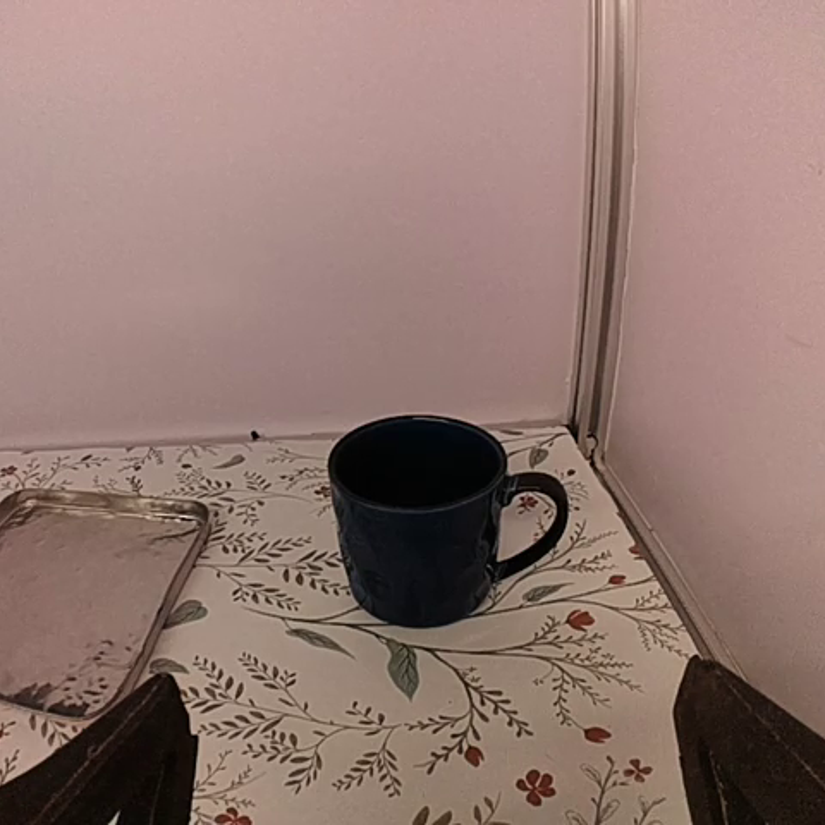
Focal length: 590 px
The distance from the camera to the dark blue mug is 25.2 cm.
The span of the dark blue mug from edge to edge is 11.5 cm.
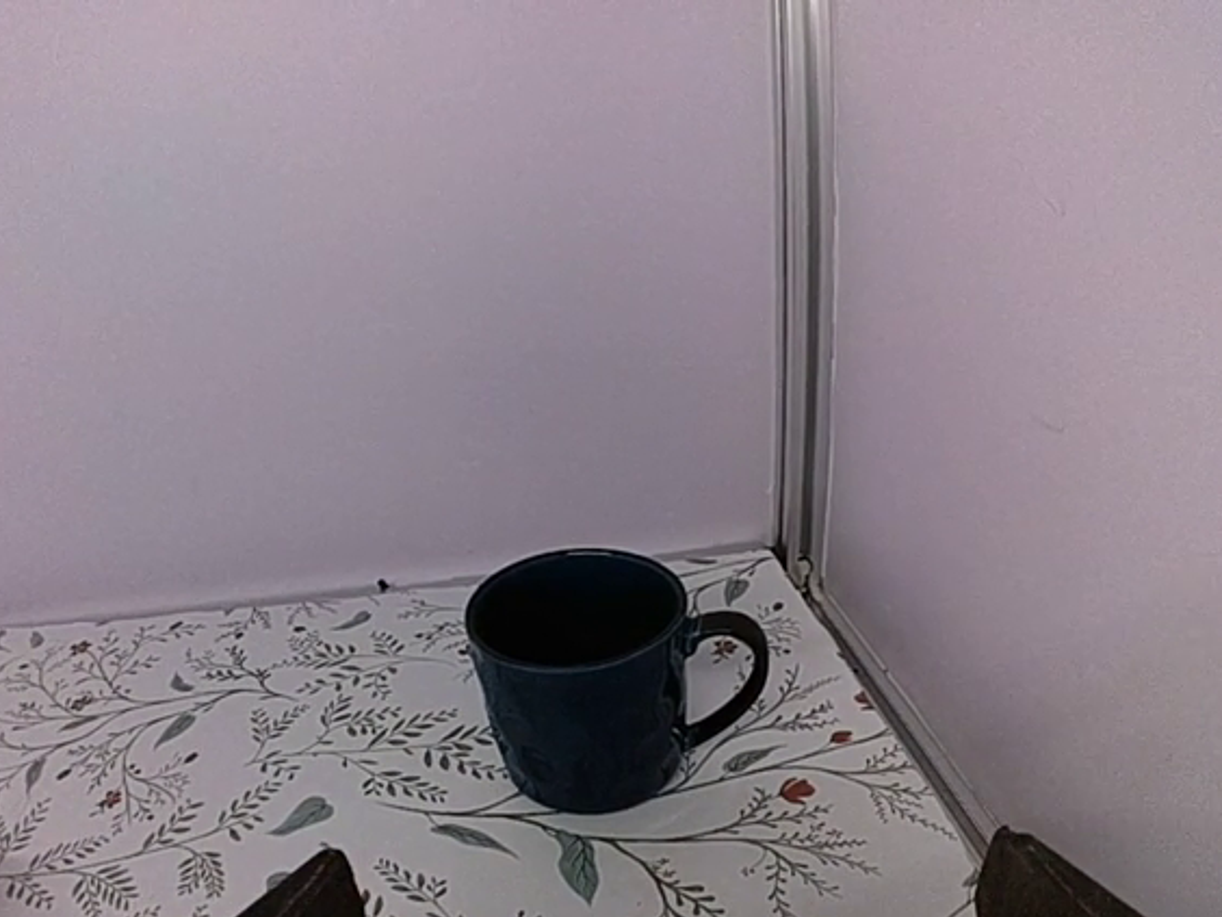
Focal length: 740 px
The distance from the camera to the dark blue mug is 25.6 cm.
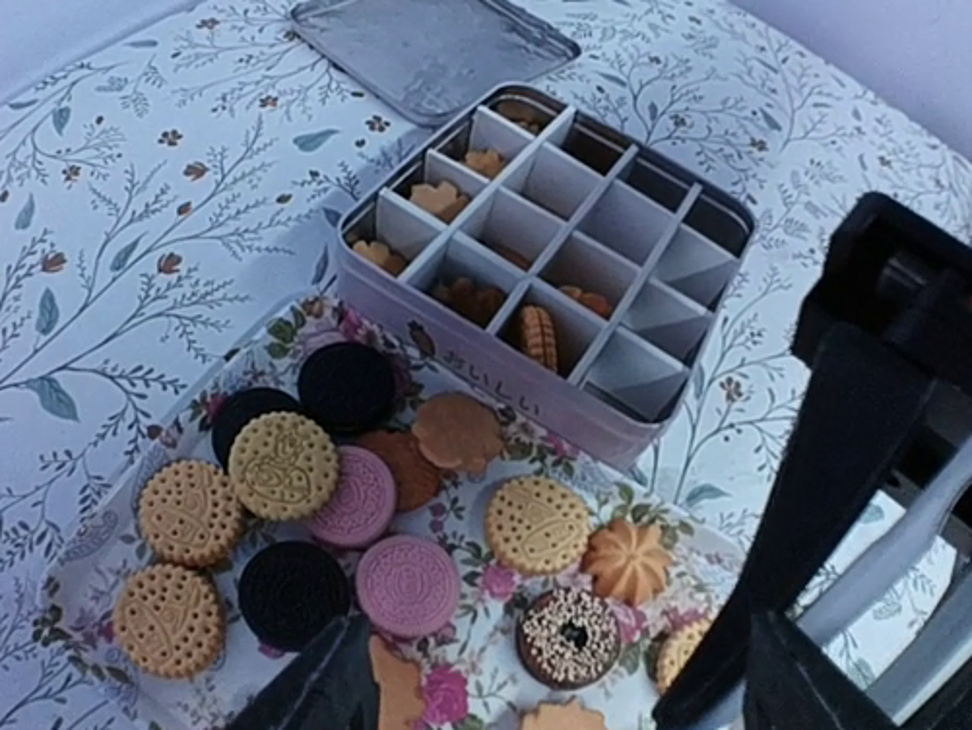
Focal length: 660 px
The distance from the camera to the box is 30.3 cm.
